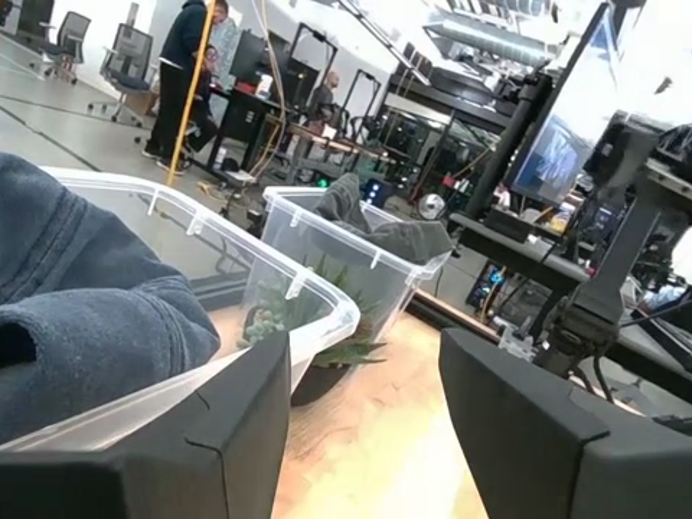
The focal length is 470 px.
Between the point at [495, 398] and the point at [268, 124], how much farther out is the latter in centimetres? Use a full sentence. In this image, the point at [268, 124] is behind the point at [495, 398] by roughly 489.2 centimeters.
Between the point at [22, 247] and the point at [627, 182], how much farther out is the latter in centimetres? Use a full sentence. In this image, the point at [627, 182] is behind the point at [22, 247] by roughly 24.5 centimeters.
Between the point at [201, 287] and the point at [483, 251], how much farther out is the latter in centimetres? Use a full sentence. In this image, the point at [483, 251] is behind the point at [201, 287] by roughly 96.0 centimeters.
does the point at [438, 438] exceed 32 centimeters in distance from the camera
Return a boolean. True
